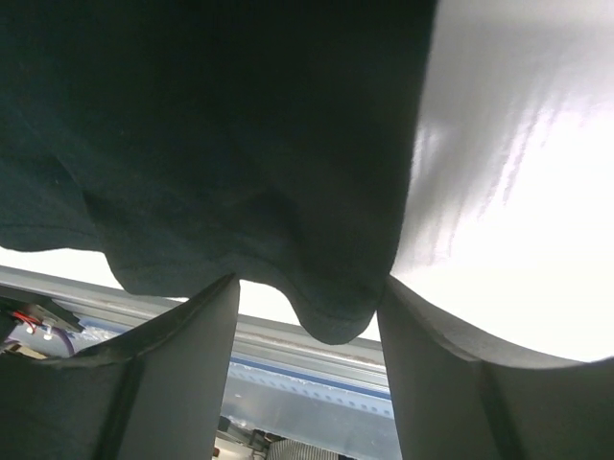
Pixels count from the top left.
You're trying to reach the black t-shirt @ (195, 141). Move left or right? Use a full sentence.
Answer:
Aligning the TCP with the black t-shirt @ (195, 141) requires a shift to the left.
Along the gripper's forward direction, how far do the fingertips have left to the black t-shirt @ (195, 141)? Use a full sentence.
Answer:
Moving straight along its axis, the tool tip reaches the level of the black t-shirt @ (195, 141) after 0.6 centimetres.
